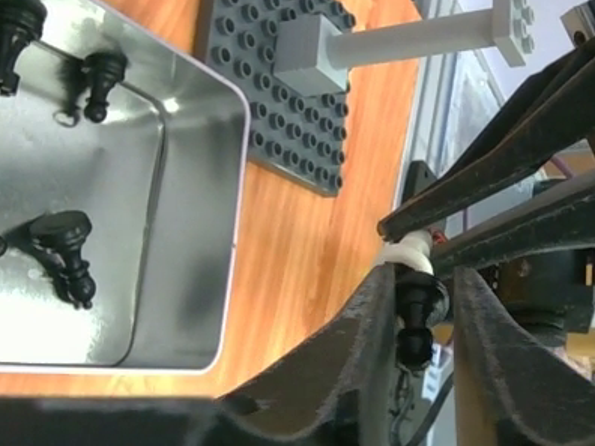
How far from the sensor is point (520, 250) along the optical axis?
0.516 feet

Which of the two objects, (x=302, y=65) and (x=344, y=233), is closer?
(x=302, y=65)

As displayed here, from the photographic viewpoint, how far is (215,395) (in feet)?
1.081

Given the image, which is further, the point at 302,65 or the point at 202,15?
the point at 302,65

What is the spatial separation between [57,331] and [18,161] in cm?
6.3

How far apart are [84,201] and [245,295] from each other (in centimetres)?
10.7

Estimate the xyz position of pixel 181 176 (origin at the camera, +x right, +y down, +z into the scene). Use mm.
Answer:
(-48, -20, 293)

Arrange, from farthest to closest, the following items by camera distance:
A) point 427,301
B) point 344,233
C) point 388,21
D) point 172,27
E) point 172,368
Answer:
1. point 388,21
2. point 344,233
3. point 172,27
4. point 172,368
5. point 427,301

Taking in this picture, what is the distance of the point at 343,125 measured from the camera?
420mm

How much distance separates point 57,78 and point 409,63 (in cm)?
33.7

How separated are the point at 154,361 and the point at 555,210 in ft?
0.574

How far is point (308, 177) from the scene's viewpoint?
1.270ft

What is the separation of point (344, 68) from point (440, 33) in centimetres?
6.0

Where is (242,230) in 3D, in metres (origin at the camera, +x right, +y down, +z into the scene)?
(-0.027, 0.004, 0.352)

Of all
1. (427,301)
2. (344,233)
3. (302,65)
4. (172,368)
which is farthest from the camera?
(344,233)

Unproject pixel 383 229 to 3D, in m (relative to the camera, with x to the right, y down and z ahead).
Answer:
(0.023, 0.002, 0.173)

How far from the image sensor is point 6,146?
247 millimetres

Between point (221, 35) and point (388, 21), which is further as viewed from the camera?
point (388, 21)

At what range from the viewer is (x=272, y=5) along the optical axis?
35.7cm

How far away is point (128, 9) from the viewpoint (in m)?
0.295

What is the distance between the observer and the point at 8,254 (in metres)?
0.245

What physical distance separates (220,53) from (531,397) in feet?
0.915

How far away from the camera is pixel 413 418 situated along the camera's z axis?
1.638 feet
